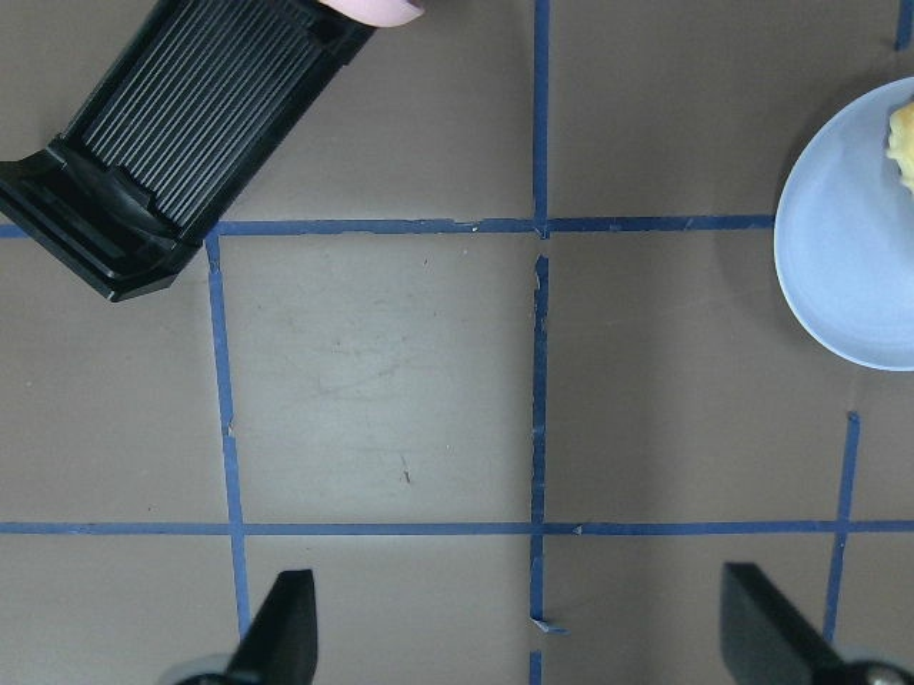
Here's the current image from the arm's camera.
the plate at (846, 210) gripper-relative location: Right: 25.8 cm; up: 11.7 cm; forward: 32.6 cm.
